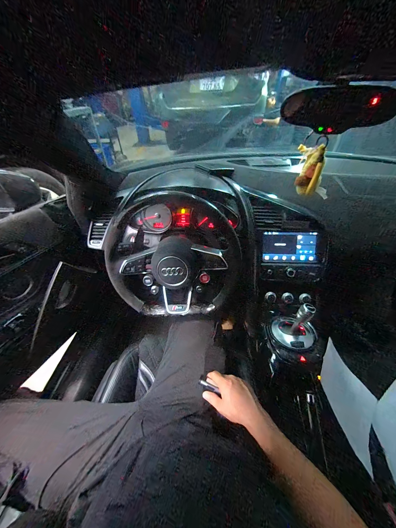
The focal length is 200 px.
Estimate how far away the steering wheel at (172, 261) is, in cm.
57.1
